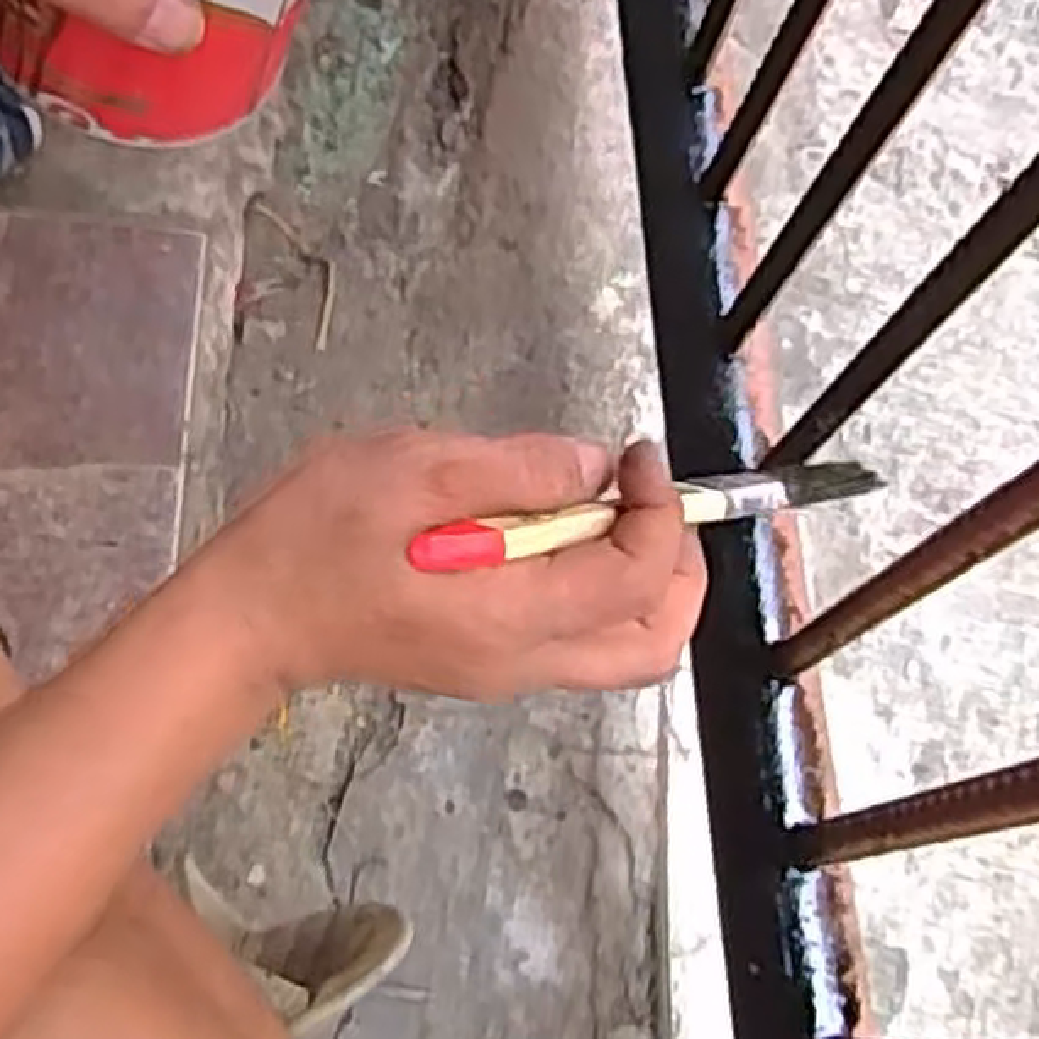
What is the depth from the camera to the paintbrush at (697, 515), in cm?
35.9
